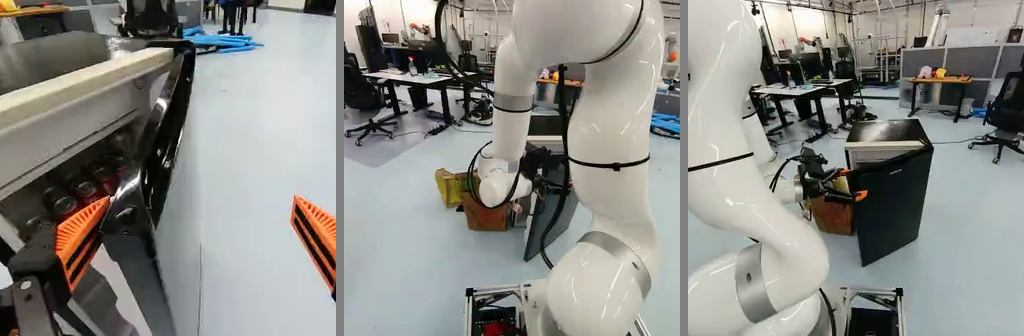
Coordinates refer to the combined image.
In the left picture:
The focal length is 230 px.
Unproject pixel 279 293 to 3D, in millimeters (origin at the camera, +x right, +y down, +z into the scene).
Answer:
(391, 441, 782)

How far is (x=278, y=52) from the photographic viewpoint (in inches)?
118.54

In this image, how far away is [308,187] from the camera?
44.00 inches

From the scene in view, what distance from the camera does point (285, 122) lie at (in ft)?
5.250

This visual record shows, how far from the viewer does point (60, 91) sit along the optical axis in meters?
0.326

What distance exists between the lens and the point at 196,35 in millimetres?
3273

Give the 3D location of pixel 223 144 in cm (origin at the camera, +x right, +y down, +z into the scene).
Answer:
(36.9, -15.2, 146.6)

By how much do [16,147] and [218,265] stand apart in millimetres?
775

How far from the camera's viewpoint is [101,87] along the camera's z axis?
0.373 metres

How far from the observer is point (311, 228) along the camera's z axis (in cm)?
14.0

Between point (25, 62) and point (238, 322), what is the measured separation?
0.896 metres

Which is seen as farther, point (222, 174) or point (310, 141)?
point (310, 141)

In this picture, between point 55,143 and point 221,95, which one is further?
point 221,95

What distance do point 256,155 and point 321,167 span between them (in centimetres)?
37.0

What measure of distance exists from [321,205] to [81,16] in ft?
10.582

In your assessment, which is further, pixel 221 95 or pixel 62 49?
pixel 221 95

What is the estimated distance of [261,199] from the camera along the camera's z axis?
3.598 ft
